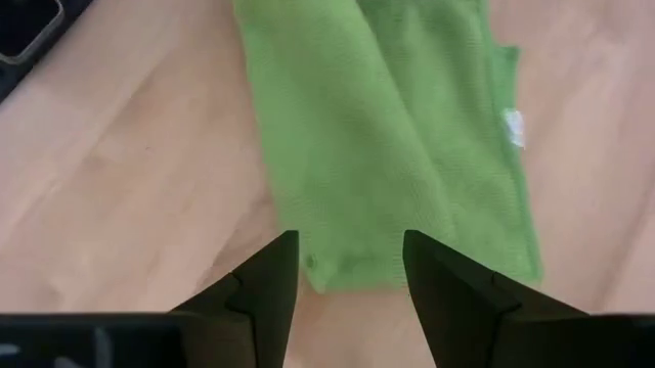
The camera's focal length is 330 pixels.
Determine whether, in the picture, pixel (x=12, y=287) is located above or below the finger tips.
Below.

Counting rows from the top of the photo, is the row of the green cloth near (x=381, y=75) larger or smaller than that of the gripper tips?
Smaller.

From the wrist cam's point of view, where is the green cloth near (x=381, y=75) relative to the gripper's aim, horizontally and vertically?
1.6 centimeters to the right, then 5.0 centimeters up.

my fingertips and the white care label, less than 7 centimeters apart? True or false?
False.

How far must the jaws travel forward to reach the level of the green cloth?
7.1 centimeters.

